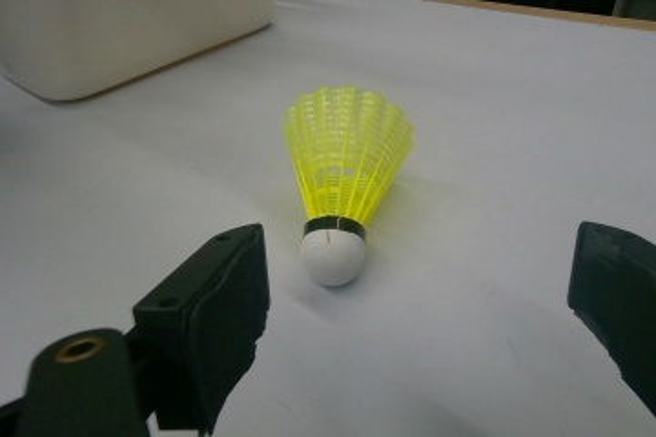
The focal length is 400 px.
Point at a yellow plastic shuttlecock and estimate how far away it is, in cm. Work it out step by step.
Position in the image: (347, 130)
Opposite edges: (348, 88), (348, 281)
Size in pixels = 281 - 88 = 193 px
Actual size ≈ 8.4 cm
Distance from the camera = focal length * actual size / size in pixels = 400 * 8.4 / 193 = 17.4 cm
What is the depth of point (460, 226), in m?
0.192
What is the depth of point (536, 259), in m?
0.176
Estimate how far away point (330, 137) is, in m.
0.174
